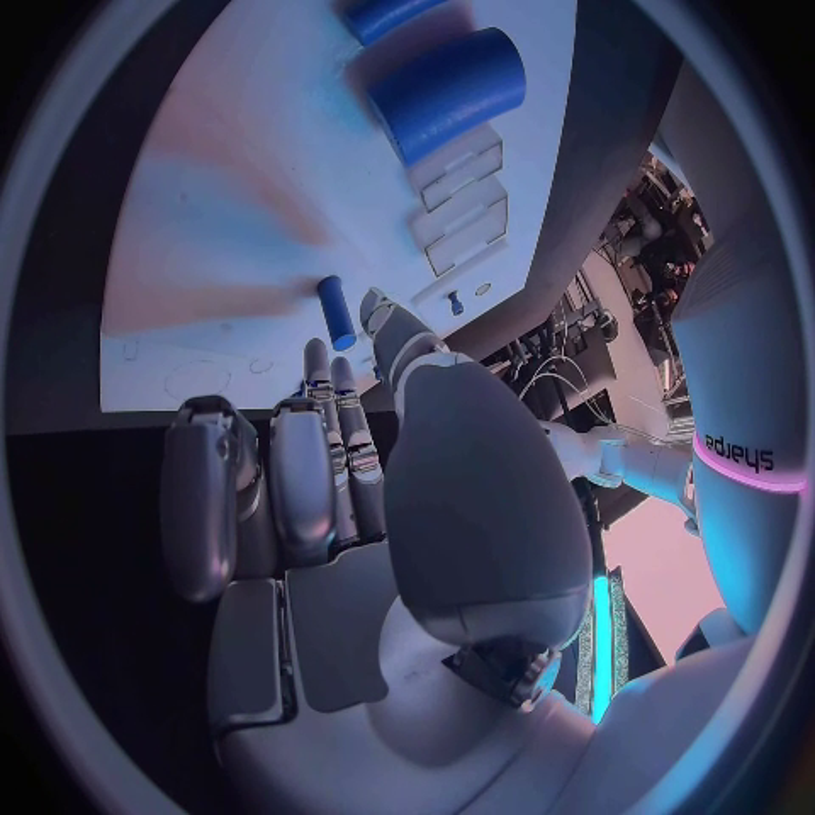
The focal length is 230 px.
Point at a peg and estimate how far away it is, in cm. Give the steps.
Location: (335, 309)
Endpoints: (326, 277), (346, 349)
Apparent size = √((346 − 326)² + (349 − 277)²) = 75 px
Physical size ≈ 4.3 cm
Distance from the camera = focal length × physical size ÷ apparent size = 230 × 4.3 ÷ 75 = 13.2 cm
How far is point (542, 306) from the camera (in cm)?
48.2
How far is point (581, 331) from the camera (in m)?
1.224
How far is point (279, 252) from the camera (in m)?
0.111
